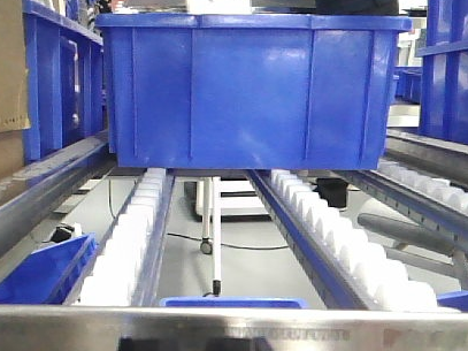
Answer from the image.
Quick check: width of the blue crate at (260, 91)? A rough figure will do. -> roughly 7 in
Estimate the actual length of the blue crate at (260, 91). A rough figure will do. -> roughly 13 in
